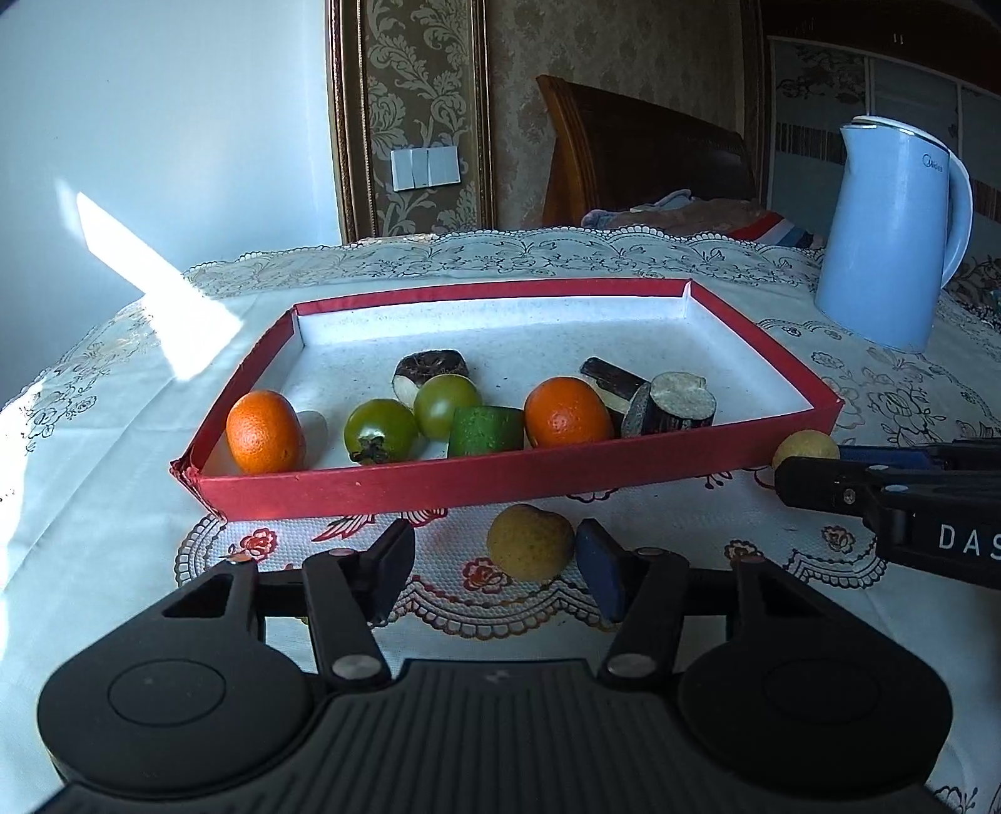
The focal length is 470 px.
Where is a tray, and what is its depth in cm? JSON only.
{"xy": [331, 354], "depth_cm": 32.0}
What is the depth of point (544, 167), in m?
1.20
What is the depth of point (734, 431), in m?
0.18
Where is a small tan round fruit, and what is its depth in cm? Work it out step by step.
Position in the image: (530, 543)
Endpoints: (518, 580), (541, 509)
Size in the image = sqrt((541 - 518)^2 + (580 - 509)^2) = 75 px
Actual size: about 2.6 cm
Distance from the camera = focal length * actual size / size in the image = 470 * 2.6 / 75 = 16.3 cm
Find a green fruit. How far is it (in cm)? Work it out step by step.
Position in the image: (380, 431)
Endpoints: (343, 434), (417, 428)
Size in the image = sqrt((417 - 343)^2 + (434 - 428)^2) = 74 px
Actual size: about 3.4 cm
Distance from the camera = focal length * actual size / size in the image = 470 * 3.4 / 74 = 21.6 cm
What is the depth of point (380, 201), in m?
0.87
